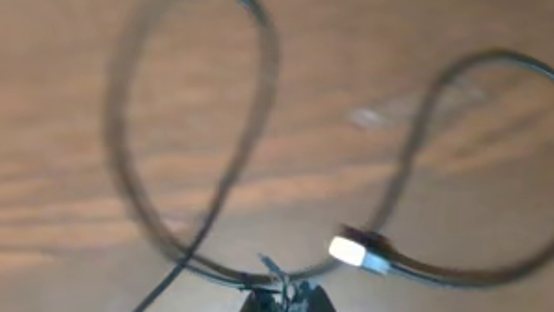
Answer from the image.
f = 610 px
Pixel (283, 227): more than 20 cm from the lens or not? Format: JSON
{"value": true}

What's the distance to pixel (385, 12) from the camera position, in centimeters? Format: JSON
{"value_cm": 38.1}

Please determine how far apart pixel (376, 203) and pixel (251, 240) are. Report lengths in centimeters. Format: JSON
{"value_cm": 8.1}

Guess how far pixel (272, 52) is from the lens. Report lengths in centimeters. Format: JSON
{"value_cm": 38.7}

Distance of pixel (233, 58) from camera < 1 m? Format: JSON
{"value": true}

